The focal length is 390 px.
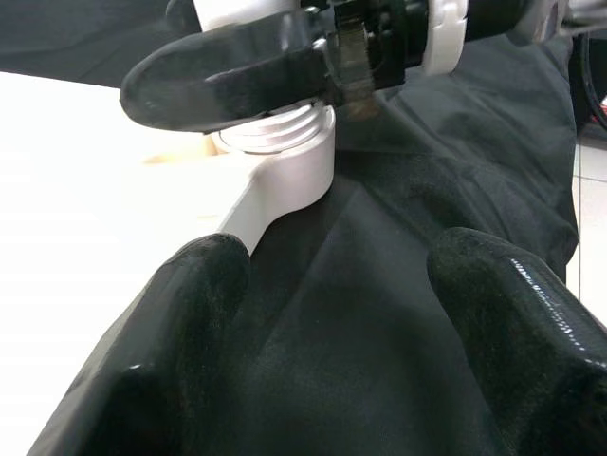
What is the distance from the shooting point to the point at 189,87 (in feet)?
0.359

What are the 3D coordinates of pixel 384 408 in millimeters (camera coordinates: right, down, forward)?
(23, 54, 111)

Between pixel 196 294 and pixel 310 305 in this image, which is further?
pixel 310 305

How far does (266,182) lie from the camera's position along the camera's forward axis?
0.156 metres

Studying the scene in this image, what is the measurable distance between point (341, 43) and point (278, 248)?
0.260ft

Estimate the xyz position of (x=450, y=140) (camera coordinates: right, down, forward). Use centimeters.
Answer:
(7.2, -4.3, 19.1)

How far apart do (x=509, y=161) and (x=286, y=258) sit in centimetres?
12.1

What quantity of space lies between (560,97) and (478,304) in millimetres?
200

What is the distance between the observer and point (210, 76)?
0.108 meters

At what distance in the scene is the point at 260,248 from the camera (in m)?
0.155

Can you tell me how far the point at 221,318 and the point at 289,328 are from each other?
2.14 inches

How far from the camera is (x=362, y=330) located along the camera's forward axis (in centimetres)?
12.8

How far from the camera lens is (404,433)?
0.106 meters

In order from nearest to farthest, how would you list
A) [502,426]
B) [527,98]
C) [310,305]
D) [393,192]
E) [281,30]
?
[502,426] → [281,30] → [310,305] → [393,192] → [527,98]

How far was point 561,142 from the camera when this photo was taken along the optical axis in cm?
19.7

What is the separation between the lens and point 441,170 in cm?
17.8

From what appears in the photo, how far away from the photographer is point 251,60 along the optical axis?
107 millimetres

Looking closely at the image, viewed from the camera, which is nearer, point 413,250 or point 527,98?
point 413,250

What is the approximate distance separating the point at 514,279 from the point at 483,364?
0.061ft

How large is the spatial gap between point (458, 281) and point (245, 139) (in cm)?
9.6

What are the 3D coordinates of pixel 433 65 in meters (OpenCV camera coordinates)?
(0.042, -0.053, 0.125)

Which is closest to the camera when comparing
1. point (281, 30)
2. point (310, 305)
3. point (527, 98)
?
point (281, 30)

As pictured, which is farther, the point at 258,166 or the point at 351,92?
the point at 258,166
